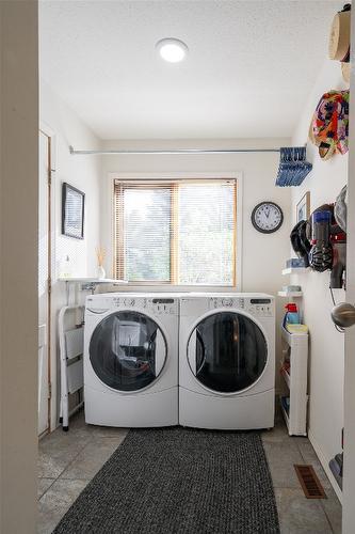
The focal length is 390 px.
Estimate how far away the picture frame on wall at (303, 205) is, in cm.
280.3
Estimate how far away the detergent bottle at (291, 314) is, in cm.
295.6
